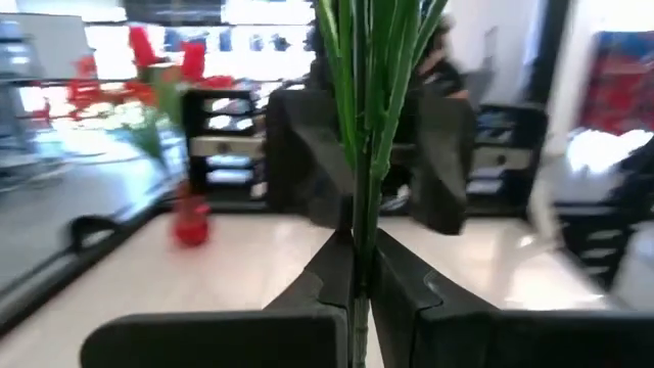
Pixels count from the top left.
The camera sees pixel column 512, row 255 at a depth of 55 cm.
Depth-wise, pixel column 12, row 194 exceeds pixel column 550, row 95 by 246 cm.
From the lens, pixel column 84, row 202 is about 292 cm away.
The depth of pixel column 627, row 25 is 362 cm.
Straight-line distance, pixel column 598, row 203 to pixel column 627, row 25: 439 cm.
